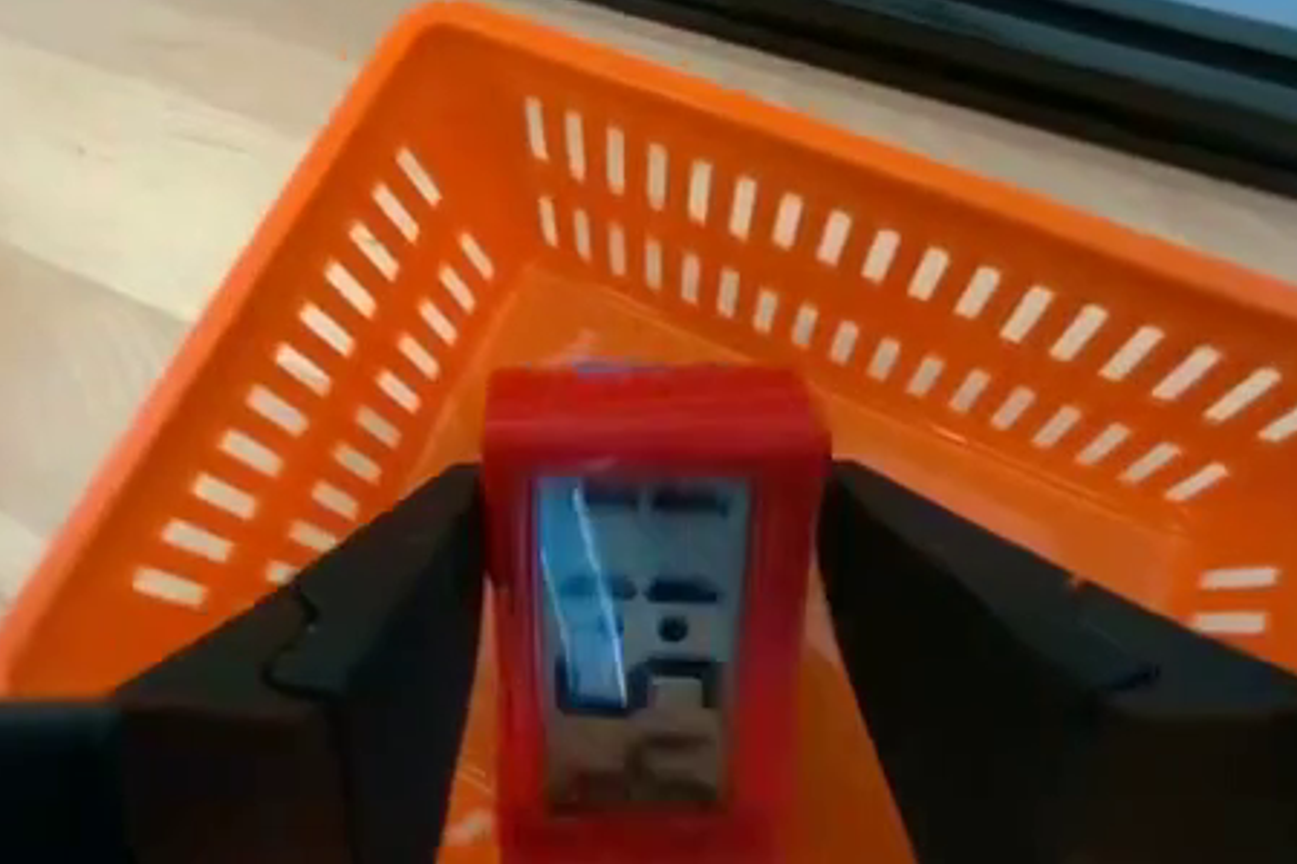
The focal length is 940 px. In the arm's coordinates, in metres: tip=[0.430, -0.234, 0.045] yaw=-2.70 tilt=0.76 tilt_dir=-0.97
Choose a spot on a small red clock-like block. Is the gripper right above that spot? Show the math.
Small red clock-like block: at (651, 463)
Spot straight below the gripper: (664, 502)
Offset right in the image ~ 0.000 m
Offset up in the image ~ -0.001 m
Image right, in the arm's axes = (cos(yaw), sin(yaw)) = (cos(-2.70), sin(-2.70)) = (-0.904, -0.427)
Image up, in the arm's axes = (-sin(yaw), cos(yaw)) = (0.427, -0.904)
Move = offset right * image right + offset up * image up = 0.000 * (-0.904, -0.427) + (-0.001) * (0.427, -0.904) = (0.000, 0.001) m
Goal = tip + move = (0.430, -0.234) + (0.000, 0.001) = (0.430, -0.233) m
Distance to move = sqrt(0.000**2 + 0.001**2) = 0.001 m
Lined up (within 0.02 m)? 0.001 < 0.02, so yes
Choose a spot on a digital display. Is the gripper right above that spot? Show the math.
Digital display: at (639, 538)
Spot straight below the gripper: (664, 502)
Offset right in the image ~ -0.002 m
Offset up in the image ~ -0.007 m
Image right, in the arm's axes = (cos(yaw), sin(yaw)) = (cos(-2.70), sin(-2.70)) = (-0.904, -0.427)
Image up, in the arm's axes = (-sin(yaw), cos(yaw)) = (0.427, -0.904)
Move = offset right * image right + offset up * image up = -0.002 * (-0.904, -0.427) + (-0.007) * (0.427, -0.904) = (-0.001, 0.007) m
Goal = tip + move = (0.430, -0.234) + (-0.001, 0.007) = (0.429, -0.227) m
Distance to move = sqrt((-0.001)**2 + 0.007**2) = 0.007 m
Lined up (within 0.02 m)? 0.007 < 0.02, so yes
